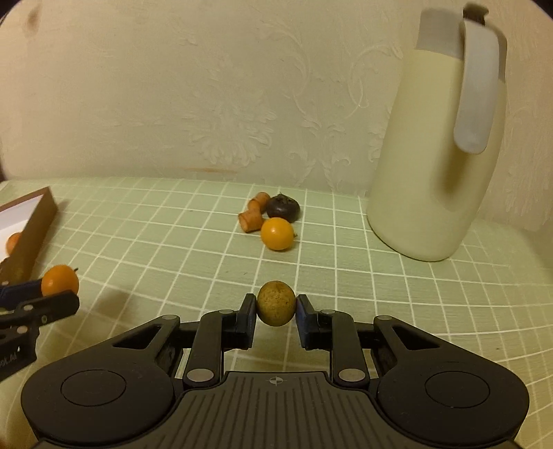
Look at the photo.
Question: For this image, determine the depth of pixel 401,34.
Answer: 214 mm

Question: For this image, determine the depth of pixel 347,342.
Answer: 74 mm

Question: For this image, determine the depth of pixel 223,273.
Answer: 245 mm

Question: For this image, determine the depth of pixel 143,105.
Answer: 326 mm

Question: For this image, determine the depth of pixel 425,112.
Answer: 178 mm

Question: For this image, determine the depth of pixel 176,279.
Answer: 237 mm

